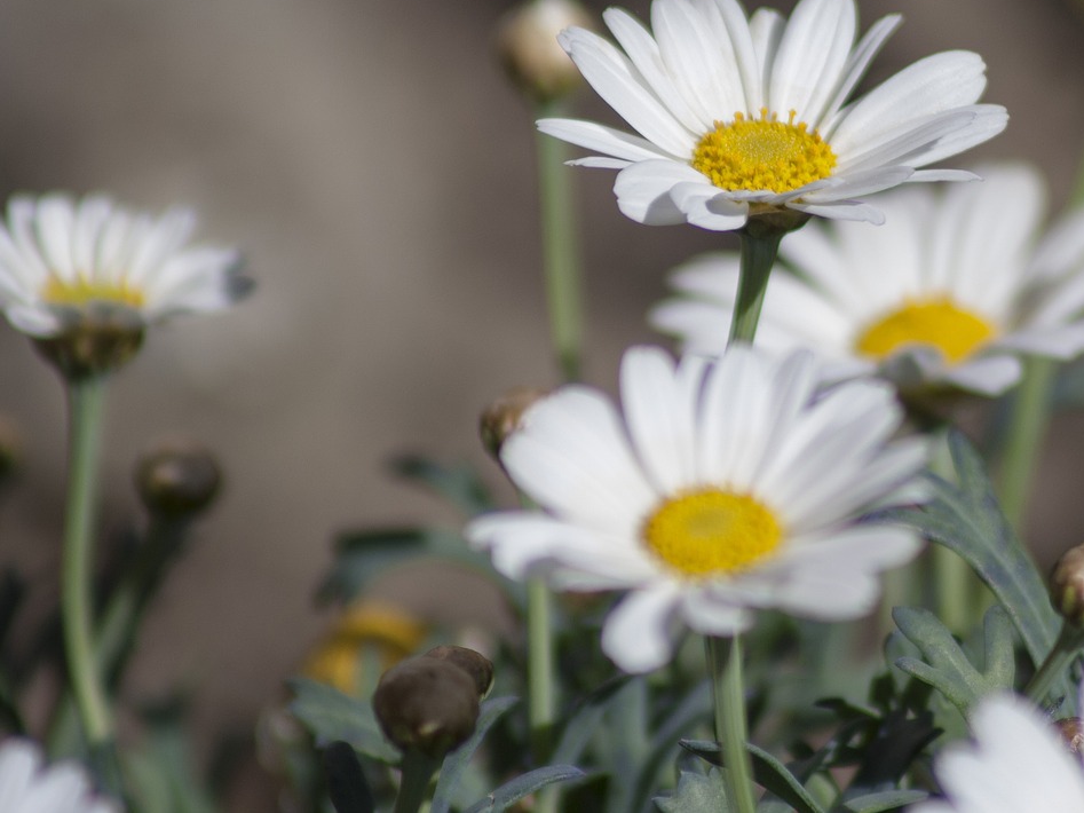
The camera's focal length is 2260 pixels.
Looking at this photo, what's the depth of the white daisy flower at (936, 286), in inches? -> About 9 inches.
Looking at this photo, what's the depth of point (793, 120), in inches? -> About 7 inches.
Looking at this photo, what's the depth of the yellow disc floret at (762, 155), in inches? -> About 7 inches.
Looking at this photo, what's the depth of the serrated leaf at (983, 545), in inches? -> About 7 inches.
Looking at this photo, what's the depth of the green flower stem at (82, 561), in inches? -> About 8 inches.
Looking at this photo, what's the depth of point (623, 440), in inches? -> About 6 inches.
